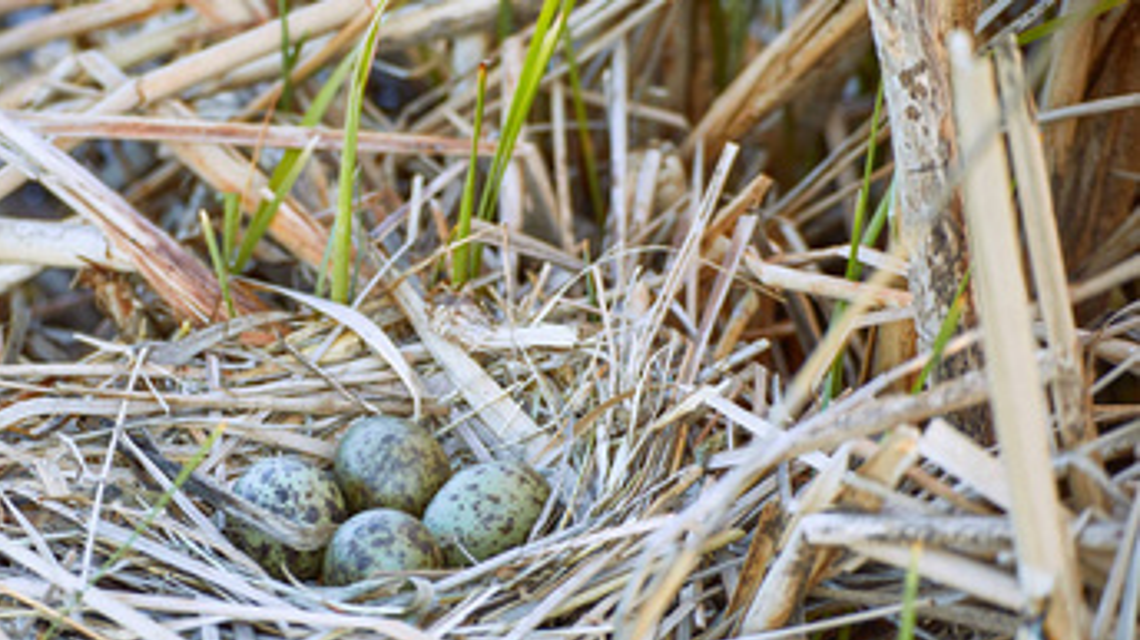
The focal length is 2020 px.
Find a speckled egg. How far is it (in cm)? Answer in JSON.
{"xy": [485, 512], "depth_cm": 71.3}
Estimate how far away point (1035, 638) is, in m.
0.53
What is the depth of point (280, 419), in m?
0.78
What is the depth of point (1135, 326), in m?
0.66
